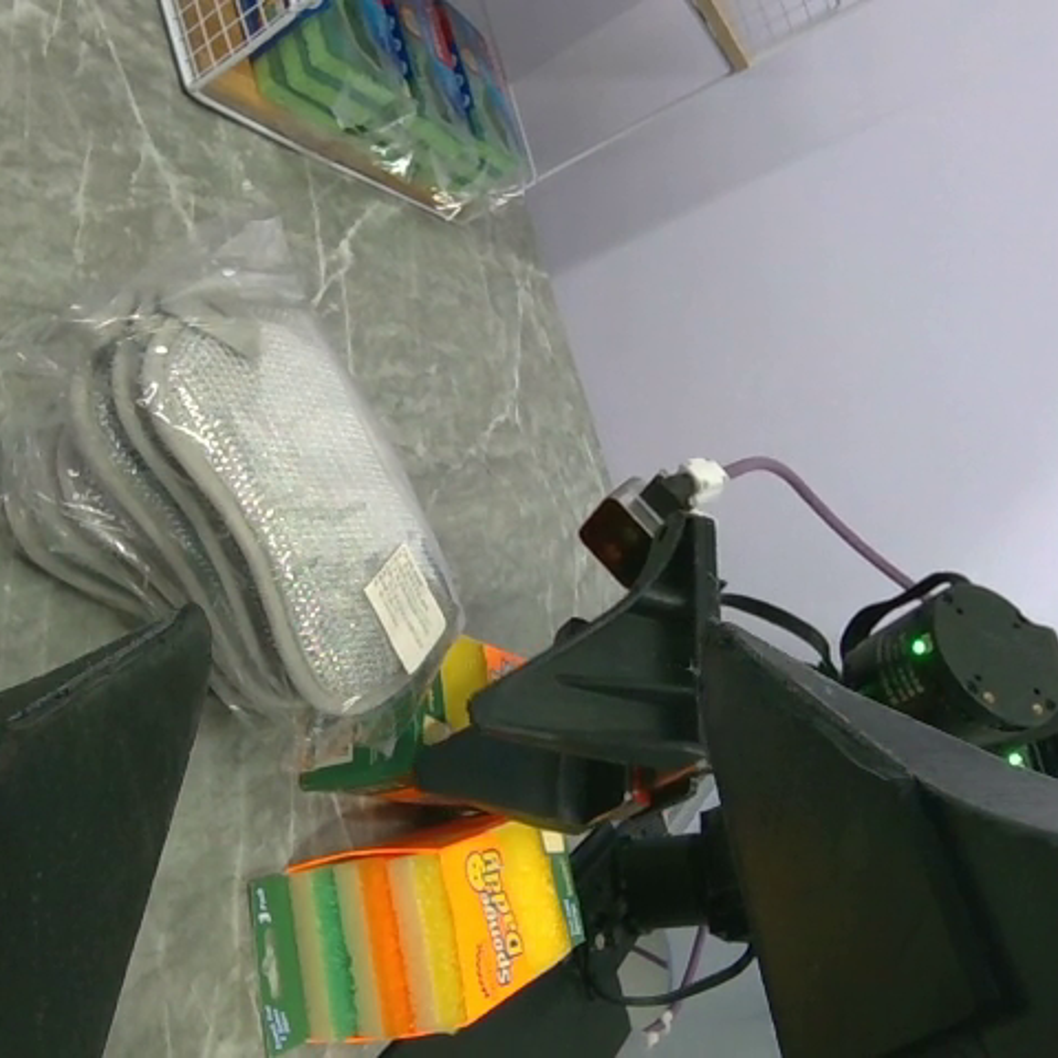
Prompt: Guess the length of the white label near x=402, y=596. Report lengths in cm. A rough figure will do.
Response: 4

